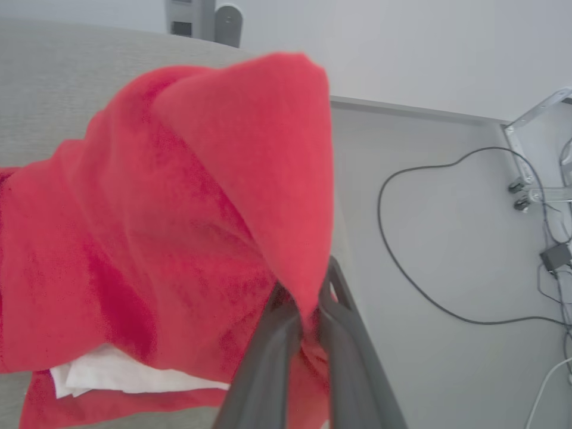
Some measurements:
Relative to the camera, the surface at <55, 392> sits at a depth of 6.6 in.
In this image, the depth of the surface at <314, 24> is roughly 21.3 in.
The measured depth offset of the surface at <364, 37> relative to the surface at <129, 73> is 12.2 in.
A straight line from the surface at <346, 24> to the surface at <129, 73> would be 17.7 in long.
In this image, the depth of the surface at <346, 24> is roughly 21.9 in.
